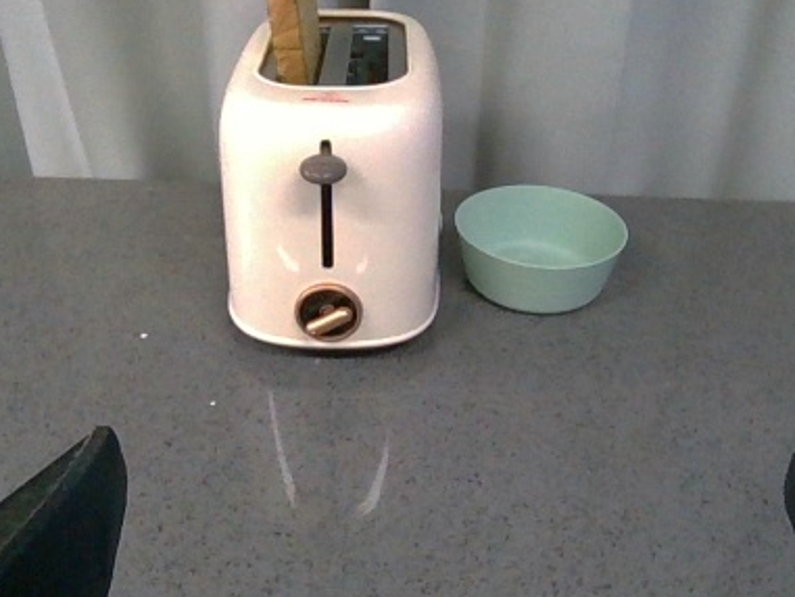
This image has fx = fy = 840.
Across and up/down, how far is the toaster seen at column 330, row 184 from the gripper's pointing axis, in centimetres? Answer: 3.1 to the left; 9.7 down
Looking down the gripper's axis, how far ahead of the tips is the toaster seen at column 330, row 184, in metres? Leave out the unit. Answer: 0.315
